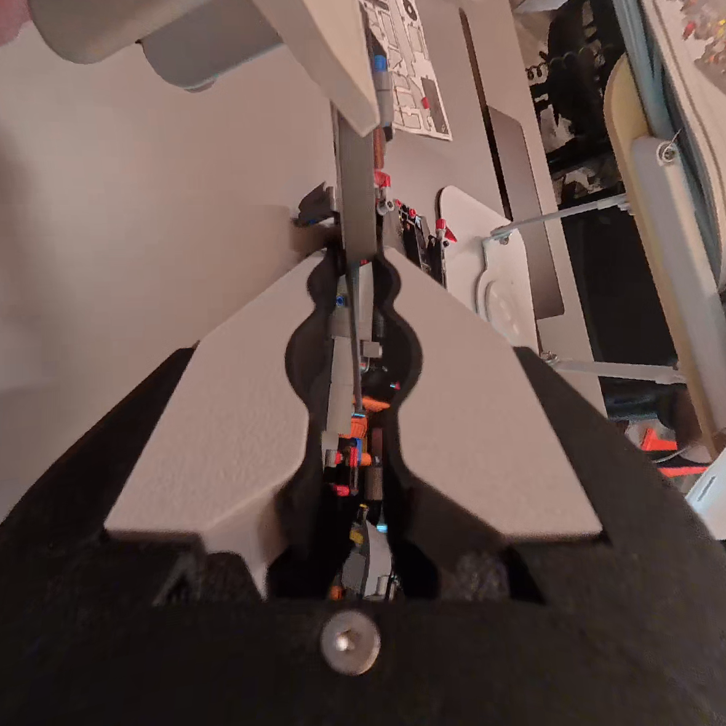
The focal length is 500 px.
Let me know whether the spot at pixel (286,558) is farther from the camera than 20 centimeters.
yes
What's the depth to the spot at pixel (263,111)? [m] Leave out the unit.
0.293
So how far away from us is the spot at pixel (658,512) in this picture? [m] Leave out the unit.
0.070
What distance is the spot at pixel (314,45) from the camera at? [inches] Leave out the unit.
3.5
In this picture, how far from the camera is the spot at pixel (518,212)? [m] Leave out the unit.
0.563
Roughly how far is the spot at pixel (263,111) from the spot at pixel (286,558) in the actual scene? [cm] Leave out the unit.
25.6
